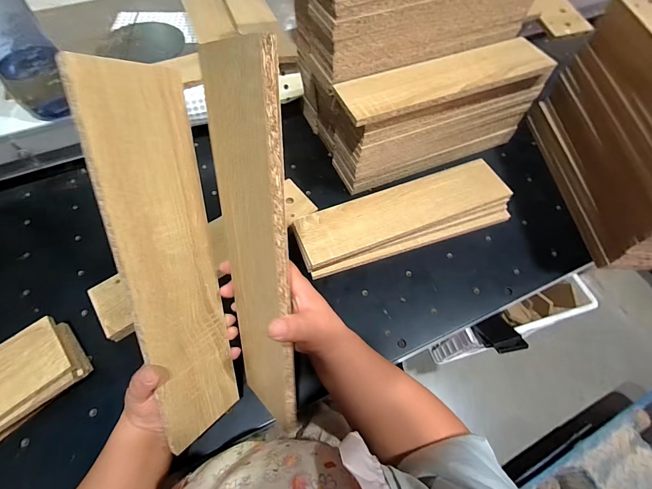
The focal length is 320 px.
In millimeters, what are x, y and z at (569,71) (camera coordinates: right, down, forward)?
(447, -318, 602)

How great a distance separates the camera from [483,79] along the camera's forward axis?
1.700 feet

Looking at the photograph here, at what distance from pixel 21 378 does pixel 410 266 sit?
570 millimetres

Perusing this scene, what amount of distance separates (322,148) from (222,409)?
523mm

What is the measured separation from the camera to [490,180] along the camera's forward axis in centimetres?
57.0

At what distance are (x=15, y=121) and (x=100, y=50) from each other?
0.750 ft

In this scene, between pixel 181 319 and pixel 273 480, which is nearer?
pixel 273 480

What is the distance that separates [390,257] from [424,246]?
2.53 inches

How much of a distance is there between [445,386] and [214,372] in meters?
1.239

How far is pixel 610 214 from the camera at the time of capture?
0.517m

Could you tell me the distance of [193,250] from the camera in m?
0.317

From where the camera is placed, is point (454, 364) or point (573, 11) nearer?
point (573, 11)

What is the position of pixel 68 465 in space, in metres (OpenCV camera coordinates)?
(-0.328, 0.281, 0.388)

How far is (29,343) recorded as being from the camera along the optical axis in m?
0.410

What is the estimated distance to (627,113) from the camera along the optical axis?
0.488 m

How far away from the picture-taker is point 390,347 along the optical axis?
18.71 inches

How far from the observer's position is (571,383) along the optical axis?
1.401m

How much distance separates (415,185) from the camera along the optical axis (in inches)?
22.31

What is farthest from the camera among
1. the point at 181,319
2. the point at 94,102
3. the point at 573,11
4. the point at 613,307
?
the point at 613,307

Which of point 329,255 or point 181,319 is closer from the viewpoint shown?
point 181,319

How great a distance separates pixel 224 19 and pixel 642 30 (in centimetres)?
72.3

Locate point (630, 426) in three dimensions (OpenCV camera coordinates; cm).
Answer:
(104.3, 62.6, 111.0)

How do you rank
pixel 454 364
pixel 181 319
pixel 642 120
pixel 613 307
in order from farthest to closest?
pixel 613 307
pixel 454 364
pixel 642 120
pixel 181 319
